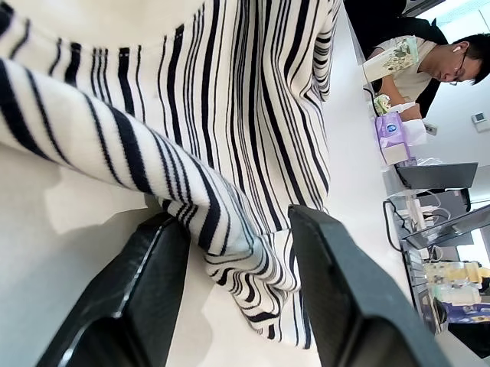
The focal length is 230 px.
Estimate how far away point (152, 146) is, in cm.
6.9
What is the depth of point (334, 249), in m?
0.064
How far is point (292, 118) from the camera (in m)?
0.144
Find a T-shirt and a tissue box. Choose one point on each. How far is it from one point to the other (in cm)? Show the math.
T-shirt: at (410, 82), depth ≈ 116.7 cm
Tissue box: at (392, 139), depth ≈ 68.5 cm
Gap in the image plane ≈ 57.4 cm
Depth gap = 116.7 - 68.5 = 48.2 cm
Total distance = √(gap in the image plane² + depth gap²) = √(57.4² + 48.2²) = 75.0 cm
